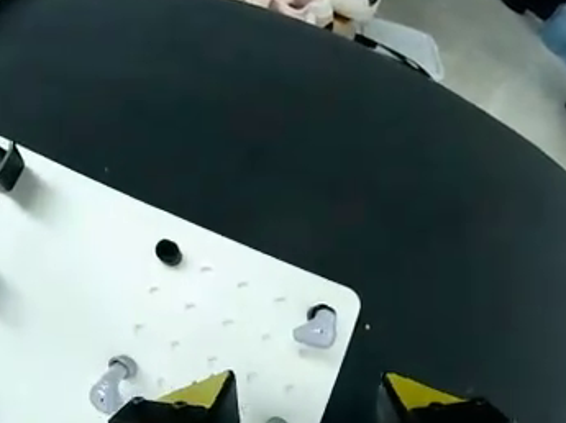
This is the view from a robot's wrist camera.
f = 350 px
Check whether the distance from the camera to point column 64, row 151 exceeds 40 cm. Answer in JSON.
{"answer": false}
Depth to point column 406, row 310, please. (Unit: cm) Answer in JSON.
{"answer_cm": 18.2}
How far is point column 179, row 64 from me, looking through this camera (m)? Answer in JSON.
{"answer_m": 0.218}
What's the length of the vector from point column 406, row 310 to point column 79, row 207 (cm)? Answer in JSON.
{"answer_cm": 19.2}
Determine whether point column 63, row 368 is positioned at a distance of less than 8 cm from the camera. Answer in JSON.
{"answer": false}
